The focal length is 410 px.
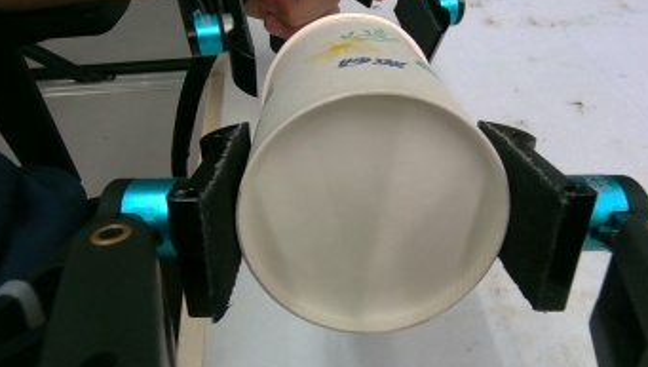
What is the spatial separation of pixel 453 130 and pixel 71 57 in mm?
1815

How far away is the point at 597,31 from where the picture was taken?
1.162 feet

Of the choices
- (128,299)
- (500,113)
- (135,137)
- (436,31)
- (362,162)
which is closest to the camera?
(128,299)

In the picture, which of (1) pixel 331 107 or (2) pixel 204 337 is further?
(2) pixel 204 337

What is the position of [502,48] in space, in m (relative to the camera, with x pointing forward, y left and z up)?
(0.343, -0.151, 0.114)

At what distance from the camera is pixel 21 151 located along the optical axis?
0.444m

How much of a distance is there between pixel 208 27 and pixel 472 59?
0.815 feet

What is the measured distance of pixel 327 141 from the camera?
76 mm

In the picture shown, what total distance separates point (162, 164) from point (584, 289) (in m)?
1.136

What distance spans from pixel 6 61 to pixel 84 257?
427mm

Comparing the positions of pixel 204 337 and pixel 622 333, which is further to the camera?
pixel 204 337

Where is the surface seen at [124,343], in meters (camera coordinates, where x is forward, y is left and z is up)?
(0.050, 0.024, -0.019)

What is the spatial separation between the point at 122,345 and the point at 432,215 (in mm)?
58

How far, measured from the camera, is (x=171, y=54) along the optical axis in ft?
4.985

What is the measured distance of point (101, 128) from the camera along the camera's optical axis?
4.216 ft

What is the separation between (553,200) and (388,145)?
30 millimetres

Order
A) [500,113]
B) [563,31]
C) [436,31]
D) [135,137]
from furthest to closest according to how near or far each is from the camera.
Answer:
[135,137] → [563,31] → [500,113] → [436,31]

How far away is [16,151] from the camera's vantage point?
1.471 feet

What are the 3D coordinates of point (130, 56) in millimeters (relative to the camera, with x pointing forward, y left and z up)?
(1529, 719, 473)

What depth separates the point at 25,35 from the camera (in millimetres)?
349

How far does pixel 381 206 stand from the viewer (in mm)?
81

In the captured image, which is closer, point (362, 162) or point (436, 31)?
point (362, 162)

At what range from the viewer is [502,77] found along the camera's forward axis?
1.041 feet
